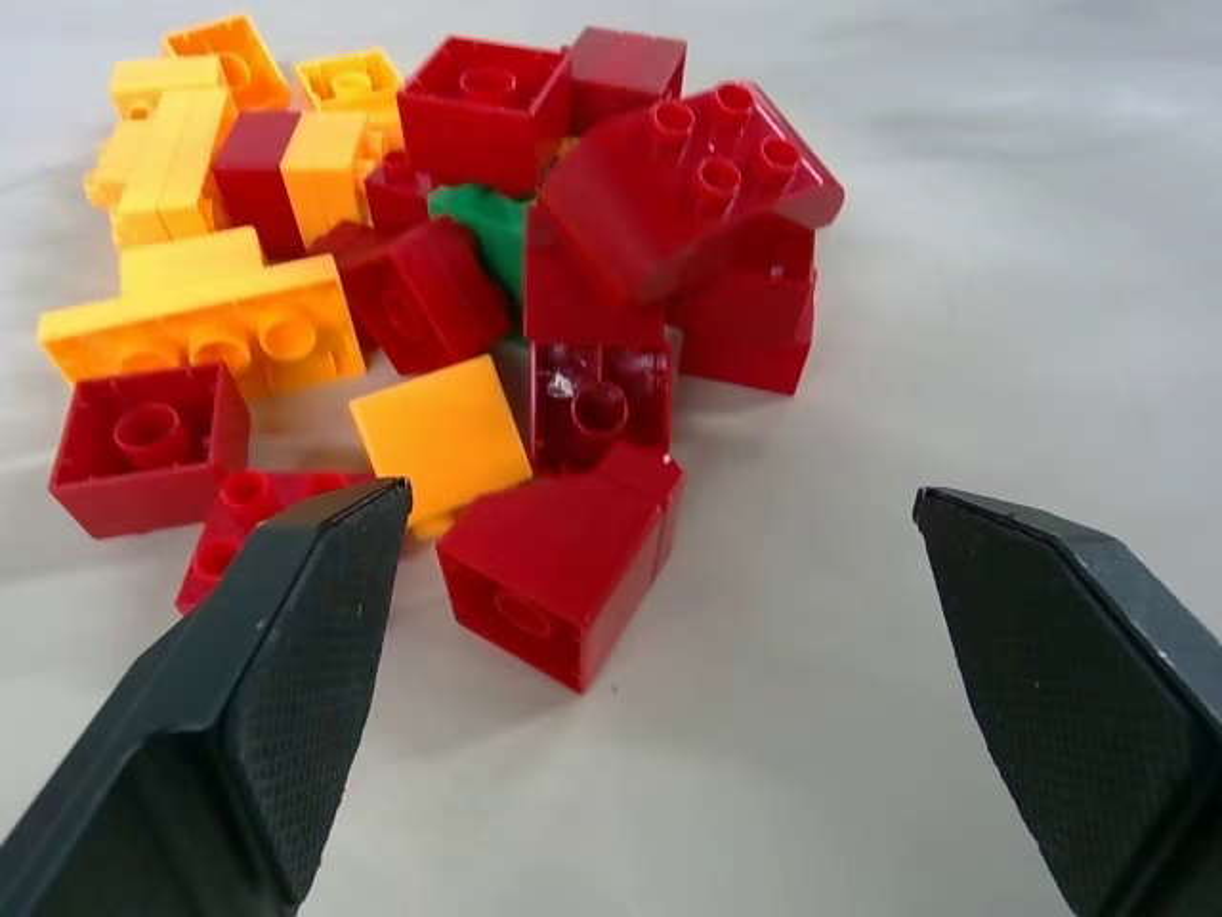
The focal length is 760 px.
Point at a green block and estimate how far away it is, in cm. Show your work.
Position in the image: (493, 218)
Edge pixels: (479, 247), (525, 201)
Apparent size = sqrt((525 - 479)^2 + (247 - 201)^2) = 65 px
Physical size: about 1.6 cm
Distance from the camera = focal length * physical size / apparent size = 760 * 1.6 / 65 = 18.7 cm
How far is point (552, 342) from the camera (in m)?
0.157
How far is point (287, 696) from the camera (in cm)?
6.5
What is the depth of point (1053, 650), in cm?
7.3
